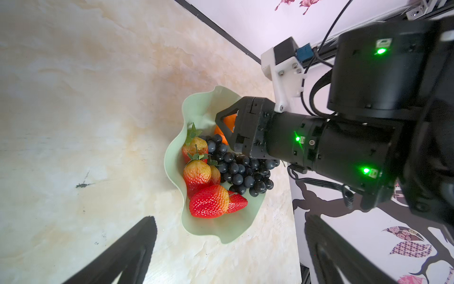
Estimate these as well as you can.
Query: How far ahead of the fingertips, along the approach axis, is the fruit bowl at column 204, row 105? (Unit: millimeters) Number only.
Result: 189
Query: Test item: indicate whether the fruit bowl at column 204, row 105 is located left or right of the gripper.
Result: left
